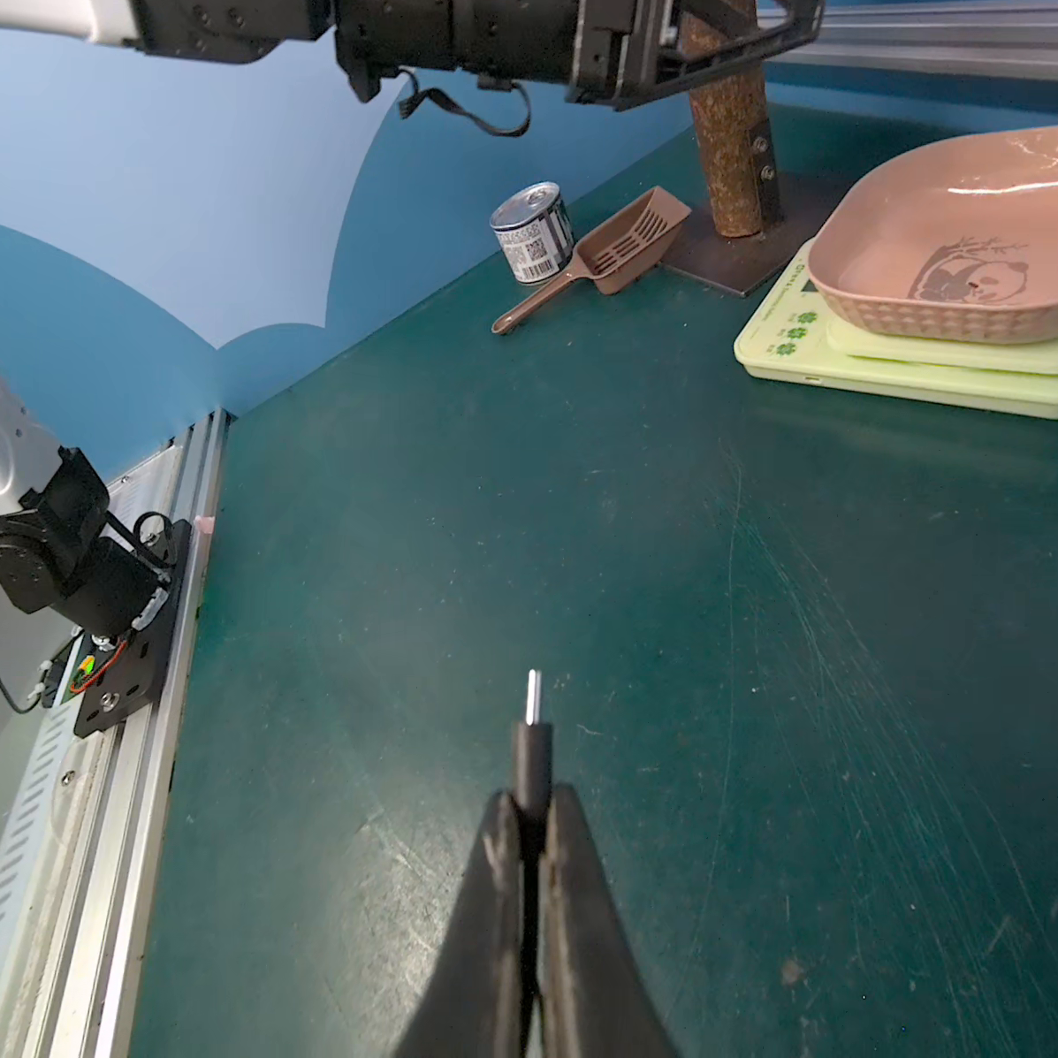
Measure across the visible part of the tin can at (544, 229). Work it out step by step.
Physical size ≈ 7.0 cm
Edges: (502, 249), (568, 219)
Size in pixels = √((568 - 502)² + (249 - 219)²) = 72 px
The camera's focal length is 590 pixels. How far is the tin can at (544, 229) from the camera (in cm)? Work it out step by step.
Distance from the camera = focal length × physical size / size in pixels = 590 × 7.0 / 72 = 57.4 cm
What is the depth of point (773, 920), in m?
0.213
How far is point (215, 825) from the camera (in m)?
0.349
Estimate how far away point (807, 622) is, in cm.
27.8
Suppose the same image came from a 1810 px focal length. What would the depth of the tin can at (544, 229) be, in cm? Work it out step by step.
Distance from the camera = focal length × physical size / size in pixels = 1810 × 7.0 / 72 = 176.0 cm
